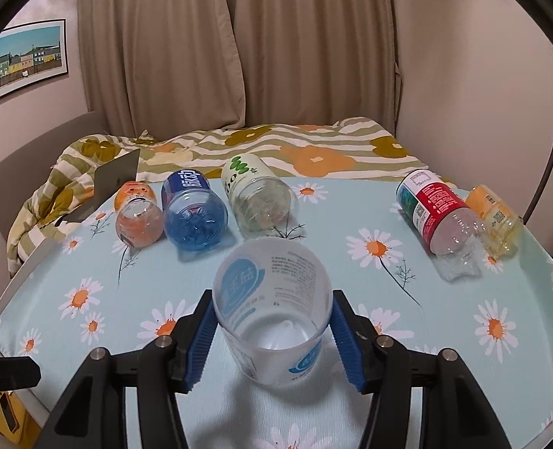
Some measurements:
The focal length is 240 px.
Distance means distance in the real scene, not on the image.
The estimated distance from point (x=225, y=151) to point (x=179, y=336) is 1081 mm.
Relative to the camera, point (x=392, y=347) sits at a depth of 68 mm.
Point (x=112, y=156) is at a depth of 954 mm.
